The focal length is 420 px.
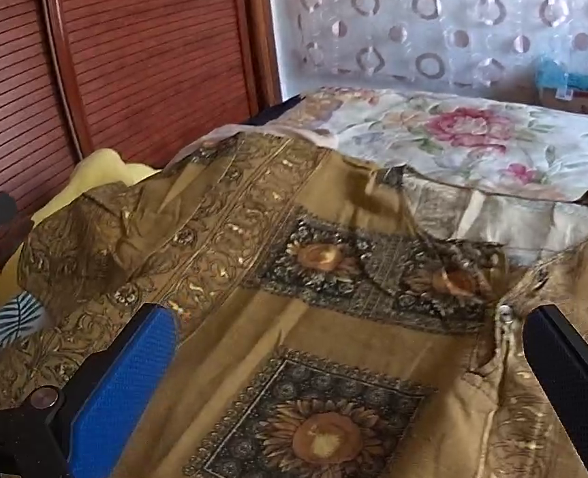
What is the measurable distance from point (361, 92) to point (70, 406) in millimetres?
1445

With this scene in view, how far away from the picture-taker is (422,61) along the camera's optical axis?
1.853 meters

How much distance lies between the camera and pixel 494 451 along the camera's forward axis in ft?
0.529

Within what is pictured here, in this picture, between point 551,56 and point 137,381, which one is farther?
point 551,56

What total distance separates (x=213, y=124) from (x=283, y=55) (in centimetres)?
120.7

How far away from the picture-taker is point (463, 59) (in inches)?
68.79

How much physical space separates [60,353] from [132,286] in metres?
0.071

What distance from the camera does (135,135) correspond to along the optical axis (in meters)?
0.995

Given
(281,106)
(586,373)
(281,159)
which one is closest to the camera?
(586,373)

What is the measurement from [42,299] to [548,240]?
405 millimetres

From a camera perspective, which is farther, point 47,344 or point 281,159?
point 281,159

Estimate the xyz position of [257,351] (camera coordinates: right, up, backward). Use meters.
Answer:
(-0.022, -0.066, -0.243)

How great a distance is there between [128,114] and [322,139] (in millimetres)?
522

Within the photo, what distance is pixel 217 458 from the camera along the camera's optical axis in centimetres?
18.8

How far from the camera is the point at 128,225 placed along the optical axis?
1.067ft

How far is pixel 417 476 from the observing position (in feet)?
0.519

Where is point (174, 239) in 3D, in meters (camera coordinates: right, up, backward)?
(-0.090, -0.002, -0.309)

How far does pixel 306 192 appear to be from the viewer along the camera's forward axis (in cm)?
35.0

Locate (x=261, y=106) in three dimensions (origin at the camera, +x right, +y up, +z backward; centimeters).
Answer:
(-12.1, 45.6, -142.6)

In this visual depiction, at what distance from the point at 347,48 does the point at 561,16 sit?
1.091m

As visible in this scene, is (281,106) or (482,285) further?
(281,106)

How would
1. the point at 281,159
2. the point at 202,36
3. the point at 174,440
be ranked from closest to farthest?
the point at 174,440, the point at 281,159, the point at 202,36

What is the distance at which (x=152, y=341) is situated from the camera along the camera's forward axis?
0.104 m
